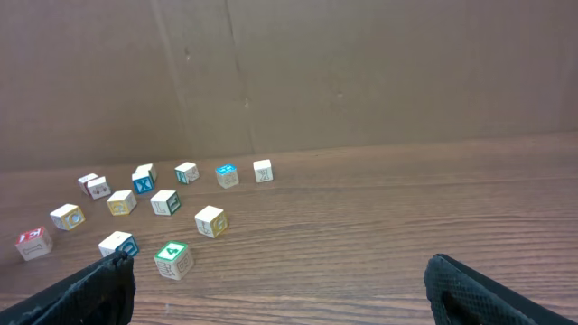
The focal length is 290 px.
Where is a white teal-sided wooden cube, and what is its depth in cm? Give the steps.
Pixel: (173, 257)
Edge pixels: (160, 274), (188, 246)
Apparent size = sqrt((188 - 160)^2 + (274 - 246)^2) = 40 px
True size: about 4.6 cm
Distance from the camera = focal length * true size / apparent size = 290 * 4.6 / 40 = 33.4 cm
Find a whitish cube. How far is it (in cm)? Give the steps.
Pixel: (121, 202)
Edge pixels: (119, 192), (124, 214)
Apparent size = sqrt((124 - 119)^2 + (214 - 192)^2) = 23 px
True size: about 3.8 cm
Distance from the camera = focal length * true size / apparent size = 290 * 3.8 / 23 = 47.9 cm
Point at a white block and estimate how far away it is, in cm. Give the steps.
Pixel: (34, 242)
Edge pixels: (29, 231), (38, 255)
Apparent size = sqrt((38 - 29)^2 + (255 - 231)^2) = 26 px
True size: about 3.6 cm
Distance from the camera = focal length * true size / apparent size = 290 * 3.6 / 26 = 40.2 cm
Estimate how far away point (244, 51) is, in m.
0.567
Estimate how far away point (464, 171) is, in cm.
48.1
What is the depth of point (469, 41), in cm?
51.6
